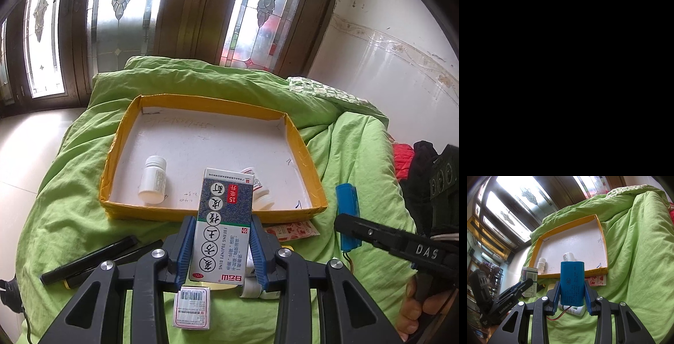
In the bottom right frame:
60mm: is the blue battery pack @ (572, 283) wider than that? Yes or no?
No
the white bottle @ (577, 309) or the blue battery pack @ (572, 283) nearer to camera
The blue battery pack, I think.
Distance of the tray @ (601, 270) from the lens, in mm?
It's about 176mm away.
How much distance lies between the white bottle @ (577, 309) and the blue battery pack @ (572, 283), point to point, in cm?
That's roughly 11.1cm.
